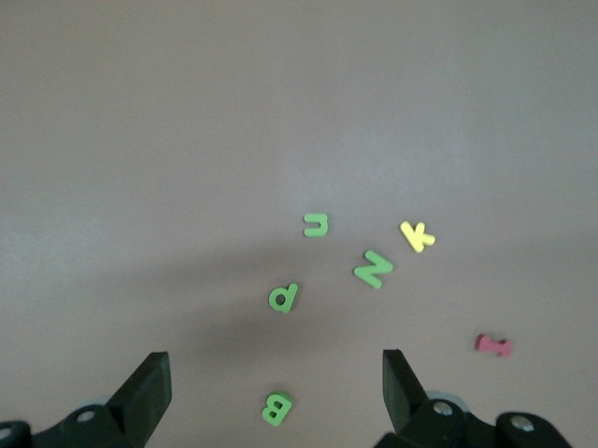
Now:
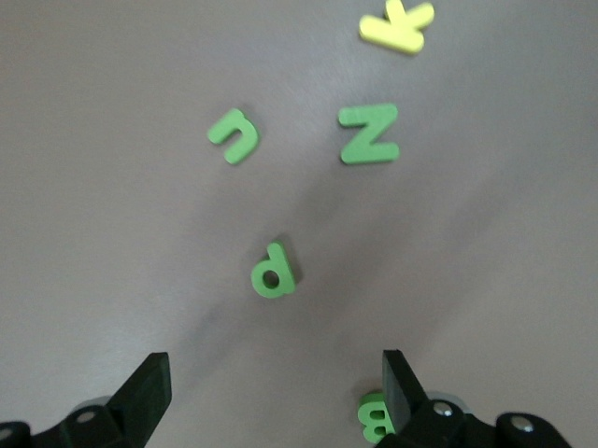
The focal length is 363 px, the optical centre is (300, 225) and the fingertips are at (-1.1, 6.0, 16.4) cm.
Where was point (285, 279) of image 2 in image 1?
[288, 303]
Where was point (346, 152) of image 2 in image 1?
[357, 269]
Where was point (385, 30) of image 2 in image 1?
[410, 233]
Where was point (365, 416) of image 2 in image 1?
[271, 403]
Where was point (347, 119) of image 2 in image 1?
[369, 255]
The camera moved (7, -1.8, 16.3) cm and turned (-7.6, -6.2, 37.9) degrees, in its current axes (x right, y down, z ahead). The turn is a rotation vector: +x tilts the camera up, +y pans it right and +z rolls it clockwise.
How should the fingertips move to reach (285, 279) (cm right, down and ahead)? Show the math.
In image 1: (288, 303)
Lens distortion: small
With the camera's turn undone = (288, 303) rotated by (7.6, 6.2, -37.9) degrees = (359, 236)
Parallax in x = 359 - 285 = 74 px
Pixels from centre = 359 - 300 = 59 px
Depth = (focal length · move right - pixels from centre · move ahead) / parallax = (363 · 7 - 59 · 16.3) / 74 = (2541 - 961.7) / 74 = 1579.3 / 74 = 21.3 cm
Right of the camera = (x - centre x) · depth / focal length = (285 - 300) · 21.3 / 363 = -0.9 cm
Down from the camera = (y - centre y) · depth / focal length = (279 - 225) · 21.3 / 363 = 3.2 cm
From the fingertips = (right, down, depth) - fingertips = (-0.9, 3.2, 21.3) - (-1.1, 6.0, 16.4) = (0.2, -2.8, 4.9) cm
Would the fingertips close on that exact spot? no
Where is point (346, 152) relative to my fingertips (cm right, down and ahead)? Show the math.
In image 1: (357, 269)
Lens distortion: small
With the camera's turn undone = (357, 269) rotated by (7.6, 6.2, -37.9) degrees = (395, 166)
Parallax in x = 395 - 346 = 49 px
Pixels from centre = 395 - 300 = 95 px
Depth = (focal length · move right - pixels from centre · move ahead) / parallax = (363 · 7 - 95 · 16.3) / 49 = (2541 - 1548.5) / 49 = 992.5 / 49 = 20.3 cm
Right of the camera = (x - centre x) · depth / focal length = (346 - 300) · 20.3 / 363 = 2.6 cm
Down from the camera = (y - centre y) · depth / focal length = (152 - 225) · 20.3 / 363 = -4.1 cm
From the fingertips = (right, down, depth) - fingertips = (2.6, -4.1, 20.3) - (-1.1, 6.0, 16.4) = (3.7, -10.1, 3.9) cm
Would the fingertips close on that exact spot? no
